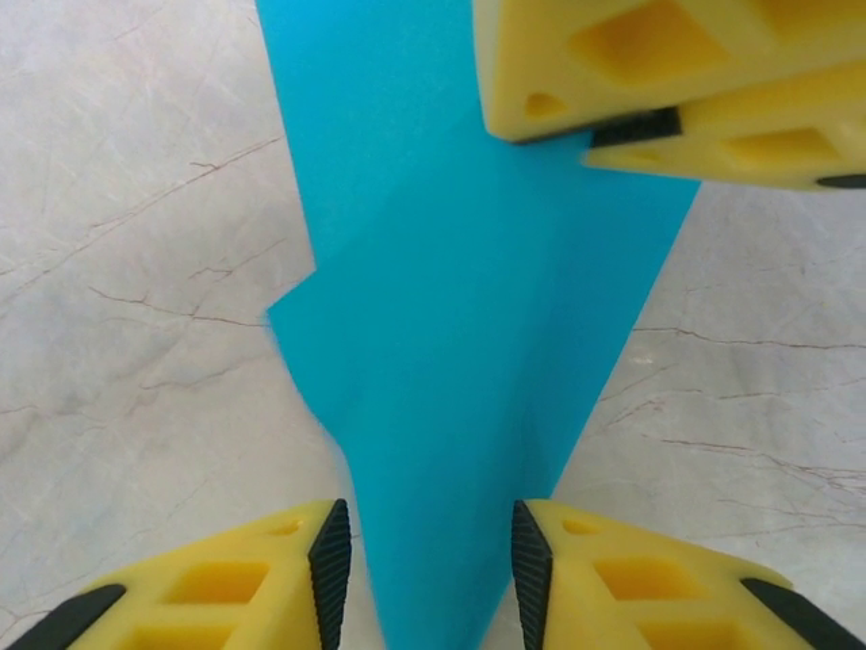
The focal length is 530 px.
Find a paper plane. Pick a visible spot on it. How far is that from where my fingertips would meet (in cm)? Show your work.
Where the fingertips would meet: at (429, 527), depth ≈ 9.3 cm
Paper plane: at (460, 339), depth ≈ 12.1 cm
Forward = object depth − fingertip depth = 12.1 − 9.3 = 2.8 cm
Right of the fingertips ≈ 0.7 cm
Down from the fingertips ≈ -3.2 cm
Total distance = √(forward² + right² + down²) = √(2.8² + 0.7² + (-3.2)²) = 4.3 cm
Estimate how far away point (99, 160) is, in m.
0.145
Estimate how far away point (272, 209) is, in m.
0.135
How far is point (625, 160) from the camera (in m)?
0.066
